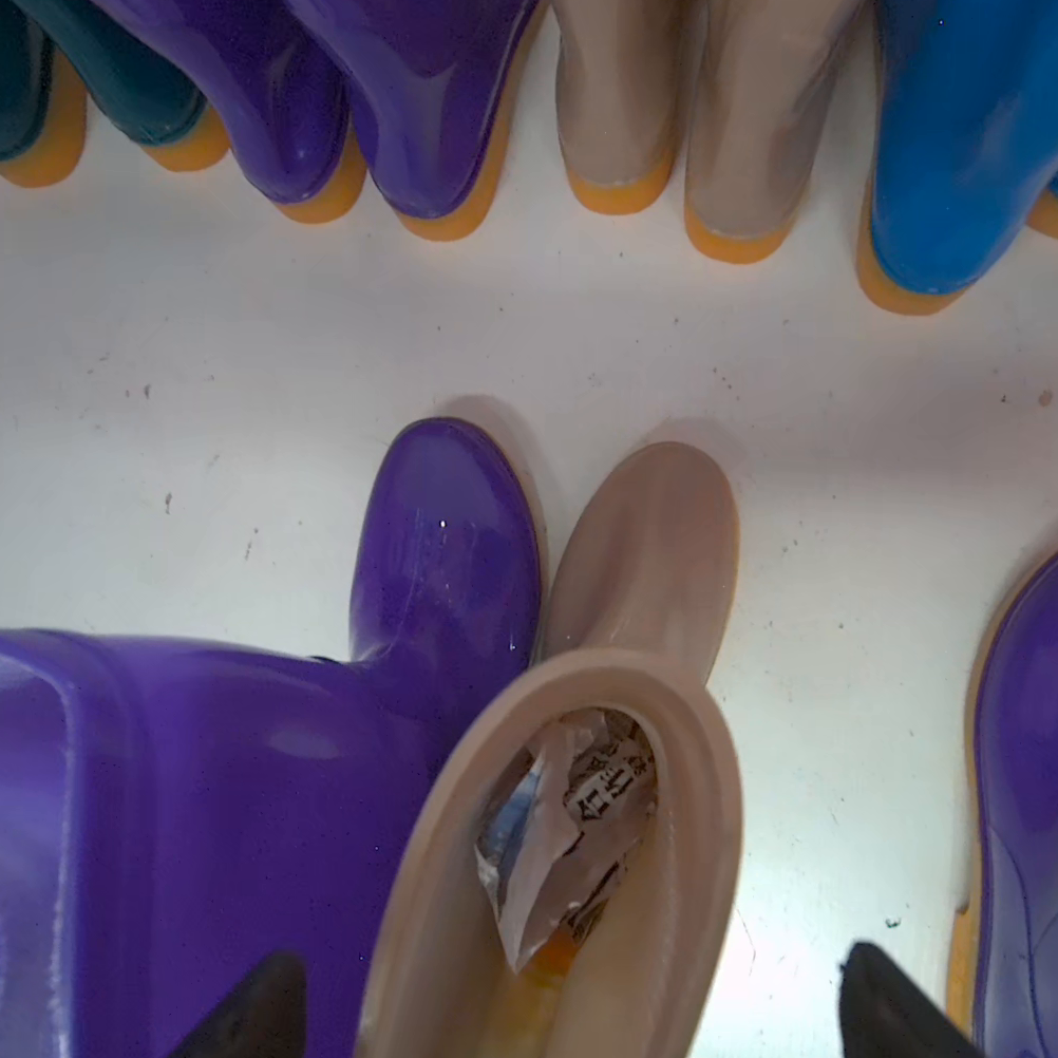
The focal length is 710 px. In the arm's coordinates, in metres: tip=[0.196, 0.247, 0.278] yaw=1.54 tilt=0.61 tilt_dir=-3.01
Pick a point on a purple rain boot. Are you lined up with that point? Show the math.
Purple rain boot: pixel (158, 801)
Going straight down, the gripper lands at: (643, 766)
Error right in the image: about -0.072 m
Error up in the image: about 0.020 m, ignoring height (the point only appears below the landing spot because of the viewpoint)
Image right, in the arm's axes = (cos(yaw), sin(yaw)) = (cos(1.54), sin(1.54)) = (0.031, 1.000)
Image up, in the arm's axes = (-sin(yaw), cos(yaw)) = (-1.000, 0.031)
Move = error right * image right + error up * image up = -0.072 * (0.031, 1.000) + 0.020 * (-1.000, 0.031) = (-0.022, -0.071) m
New position = tip + move = (0.196, 0.247) + (-0.022, -0.071) = (0.174, 0.176) m
Length of the move = sqrt((-0.022)^2 + (-0.071)^2) = 0.074 m
Lined up (within 0.02 m)? 0.074 >= 0.02, so no
